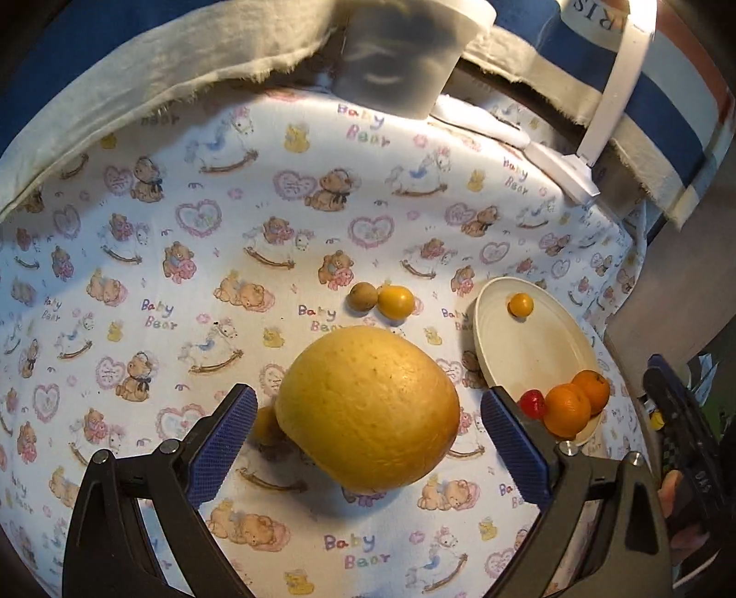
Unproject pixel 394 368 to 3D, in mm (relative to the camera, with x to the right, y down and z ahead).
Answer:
(11, 24, 108)

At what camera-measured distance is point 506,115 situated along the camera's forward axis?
0.792ft

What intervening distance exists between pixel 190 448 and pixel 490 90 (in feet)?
1.219

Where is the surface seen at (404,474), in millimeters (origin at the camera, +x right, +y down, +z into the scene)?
(15, 68, 100)

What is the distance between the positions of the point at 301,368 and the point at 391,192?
0.136m

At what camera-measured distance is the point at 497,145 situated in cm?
19.3

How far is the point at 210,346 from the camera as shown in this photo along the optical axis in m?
0.175

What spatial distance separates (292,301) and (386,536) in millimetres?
184

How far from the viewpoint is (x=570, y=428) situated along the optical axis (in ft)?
0.581

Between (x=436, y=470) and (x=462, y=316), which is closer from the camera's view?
(x=436, y=470)

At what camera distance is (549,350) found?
26.6cm

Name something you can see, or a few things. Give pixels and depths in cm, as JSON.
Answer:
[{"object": "large yellow pomelo", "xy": [368, 407], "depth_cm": 9.9}]

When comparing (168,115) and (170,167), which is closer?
(168,115)

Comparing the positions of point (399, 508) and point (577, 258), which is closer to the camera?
point (399, 508)

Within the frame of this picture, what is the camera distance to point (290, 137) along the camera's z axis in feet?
0.459

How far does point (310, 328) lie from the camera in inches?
8.25

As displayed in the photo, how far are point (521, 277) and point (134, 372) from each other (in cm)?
39.0

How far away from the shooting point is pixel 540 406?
19.2cm
